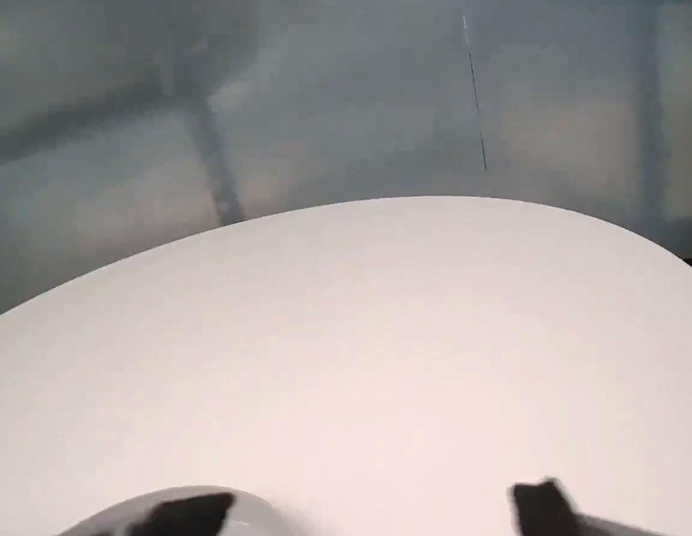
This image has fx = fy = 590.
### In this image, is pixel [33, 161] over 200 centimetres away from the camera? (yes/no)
no

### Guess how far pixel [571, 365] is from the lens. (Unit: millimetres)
389 millimetres

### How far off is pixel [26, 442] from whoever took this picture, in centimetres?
46.4 centimetres

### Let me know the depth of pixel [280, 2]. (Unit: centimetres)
91.7 centimetres

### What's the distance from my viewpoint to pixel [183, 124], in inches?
38.6 inches

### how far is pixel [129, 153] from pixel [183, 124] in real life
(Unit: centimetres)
10.5 centimetres

